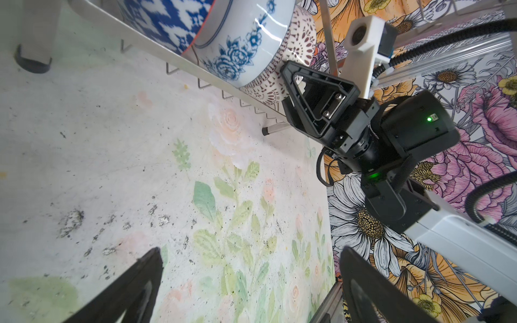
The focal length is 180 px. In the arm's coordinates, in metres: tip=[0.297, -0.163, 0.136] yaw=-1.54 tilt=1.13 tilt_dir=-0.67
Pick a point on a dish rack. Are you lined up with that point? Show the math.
Dish rack: at (101, 11)
Spot straight below the gripper: (138, 241)
Error right in the image: about -0.074 m
Error up in the image: about 0.113 m
Image right, in the arm's axes = (cos(yaw), sin(yaw)) = (cos(-1.54), sin(-1.54)) = (0.031, -1.000)
Image up, in the arm's axes = (-sin(yaw), cos(yaw)) = (1.000, 0.031)
Move = error right * image right + error up * image up = -0.074 * (0.031, -1.000) + 0.113 * (1.000, 0.031) = (0.111, 0.078) m
Target = tip + move = (0.297, -0.163) + (0.111, 0.078) = (0.408, -0.085) m
Length of the move = sqrt(0.111^2 + 0.078^2) = 0.136 m
Lined up (within 0.02 m)? 0.136 >= 0.02, so no
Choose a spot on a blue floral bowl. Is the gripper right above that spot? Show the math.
Blue floral bowl: at (169, 20)
Spot straight below the gripper: (138, 241)
Error right in the image: about -0.047 m (as if seen from straight overhead; perspective puts the point's pixel right of the landing spot)
Error up in the image: about 0.125 m
Image right, in the arm's axes = (cos(yaw), sin(yaw)) = (cos(-1.54), sin(-1.54)) = (0.031, -1.000)
Image up, in the arm's axes = (-sin(yaw), cos(yaw)) = (1.000, 0.031)
Move = error right * image right + error up * image up = -0.047 * (0.031, -1.000) + 0.125 * (1.000, 0.031) = (0.124, 0.051) m
Target = tip + move = (0.297, -0.163) + (0.124, 0.051) = (0.421, -0.112) m
Length of the move = sqrt(0.124^2 + 0.051^2) = 0.134 m
Lined up (within 0.02 m)? 0.134 >= 0.02, so no
